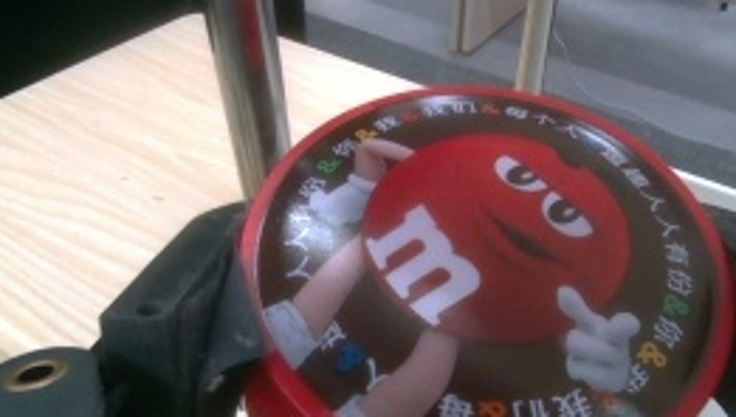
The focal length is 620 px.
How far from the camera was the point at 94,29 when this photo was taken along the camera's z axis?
1.150 meters

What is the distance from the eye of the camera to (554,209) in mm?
84

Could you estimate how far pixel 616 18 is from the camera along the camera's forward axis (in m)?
1.999

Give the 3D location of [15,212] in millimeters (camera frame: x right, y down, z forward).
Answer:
(-211, 2, 383)

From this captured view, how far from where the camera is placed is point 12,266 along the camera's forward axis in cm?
35.1

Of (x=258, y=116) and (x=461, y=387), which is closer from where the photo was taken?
(x=461, y=387)

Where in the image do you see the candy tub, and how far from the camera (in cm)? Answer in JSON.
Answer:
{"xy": [489, 294], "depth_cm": 7.6}

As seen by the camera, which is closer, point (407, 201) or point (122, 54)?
point (407, 201)

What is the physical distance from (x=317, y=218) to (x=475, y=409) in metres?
0.033

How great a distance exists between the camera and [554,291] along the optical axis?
7.6cm

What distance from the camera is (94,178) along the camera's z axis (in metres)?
0.406

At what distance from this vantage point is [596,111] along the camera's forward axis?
5.261 feet

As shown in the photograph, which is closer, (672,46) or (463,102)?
(463,102)

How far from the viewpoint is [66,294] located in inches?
13.19

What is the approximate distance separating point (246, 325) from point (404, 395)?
0.021m

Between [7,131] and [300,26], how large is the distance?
1064 millimetres

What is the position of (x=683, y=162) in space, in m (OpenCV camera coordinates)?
(0.771, -0.113, 1.438)
